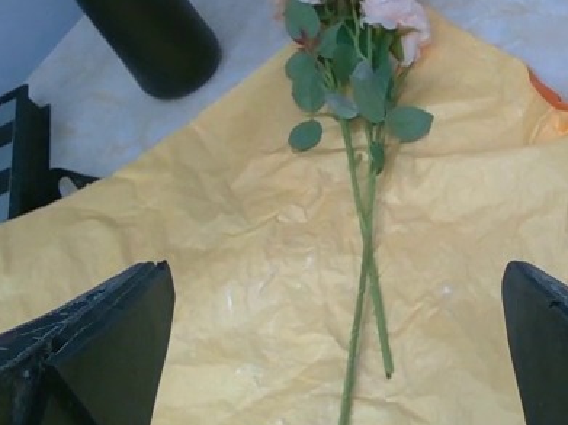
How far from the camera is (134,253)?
0.556m

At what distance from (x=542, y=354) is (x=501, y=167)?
14.12 inches

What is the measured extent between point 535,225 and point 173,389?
0.958 feet

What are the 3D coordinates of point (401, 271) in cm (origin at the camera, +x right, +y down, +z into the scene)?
(8.7, 4.4, 45.9)

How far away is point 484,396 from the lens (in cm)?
39.1

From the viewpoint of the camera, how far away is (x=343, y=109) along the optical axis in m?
0.518

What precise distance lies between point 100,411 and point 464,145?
1.417 feet

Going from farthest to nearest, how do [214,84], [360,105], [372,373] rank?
[214,84], [360,105], [372,373]

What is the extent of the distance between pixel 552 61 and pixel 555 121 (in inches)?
3.05

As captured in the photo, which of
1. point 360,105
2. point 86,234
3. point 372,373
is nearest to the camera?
point 372,373

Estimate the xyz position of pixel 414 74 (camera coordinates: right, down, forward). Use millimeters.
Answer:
(119, -125, 555)

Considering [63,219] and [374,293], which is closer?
[374,293]

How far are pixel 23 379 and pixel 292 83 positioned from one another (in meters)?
0.549

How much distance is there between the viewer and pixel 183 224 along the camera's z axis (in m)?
0.559

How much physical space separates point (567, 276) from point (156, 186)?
0.366 metres

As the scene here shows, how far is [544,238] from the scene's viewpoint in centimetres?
42.0

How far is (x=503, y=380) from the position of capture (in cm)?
39.1

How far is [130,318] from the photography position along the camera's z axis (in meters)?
0.123

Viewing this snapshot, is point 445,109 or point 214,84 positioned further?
point 214,84

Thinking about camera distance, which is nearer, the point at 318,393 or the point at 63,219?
the point at 318,393

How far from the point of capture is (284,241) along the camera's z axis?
511 millimetres

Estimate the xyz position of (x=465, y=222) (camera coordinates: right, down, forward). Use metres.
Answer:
(0.135, 0.007, 0.454)

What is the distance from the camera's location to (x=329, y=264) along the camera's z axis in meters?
0.486
